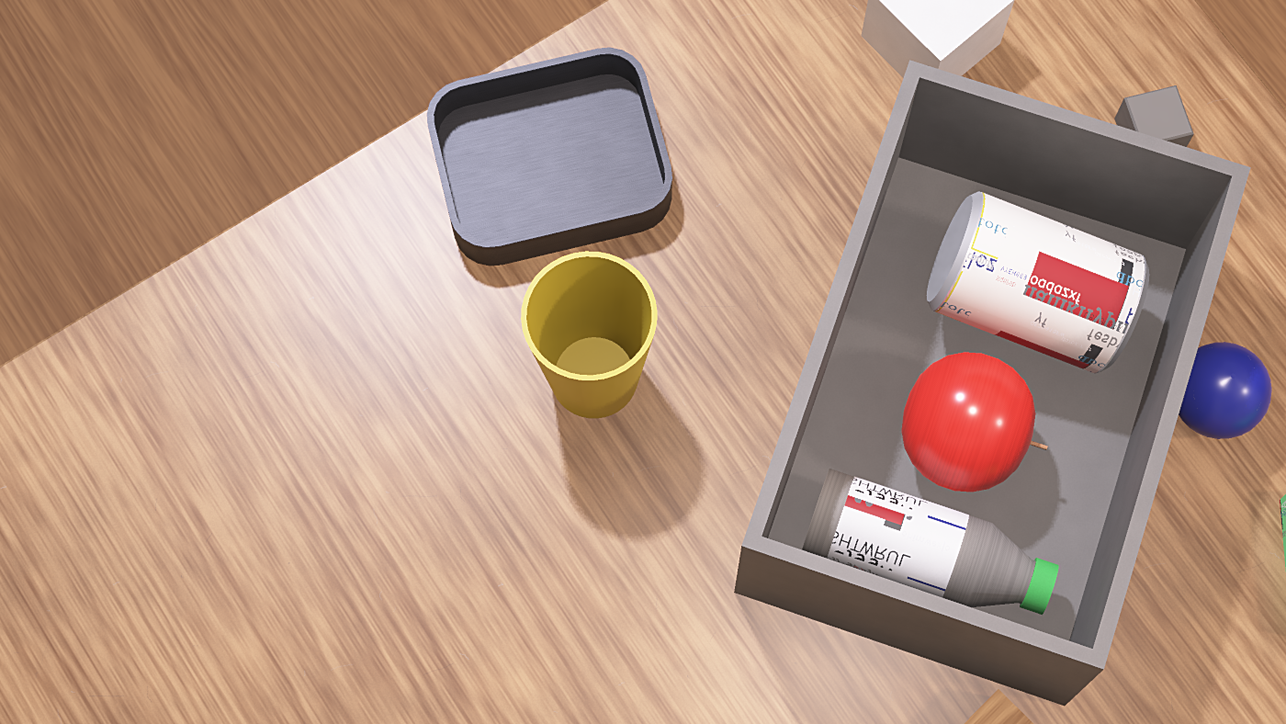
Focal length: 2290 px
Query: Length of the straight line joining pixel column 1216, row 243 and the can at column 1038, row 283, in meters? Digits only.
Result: 0.1
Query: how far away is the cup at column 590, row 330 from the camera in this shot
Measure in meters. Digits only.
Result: 1.4
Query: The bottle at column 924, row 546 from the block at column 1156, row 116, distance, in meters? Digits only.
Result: 0.3
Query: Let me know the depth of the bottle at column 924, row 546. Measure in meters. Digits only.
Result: 1.3
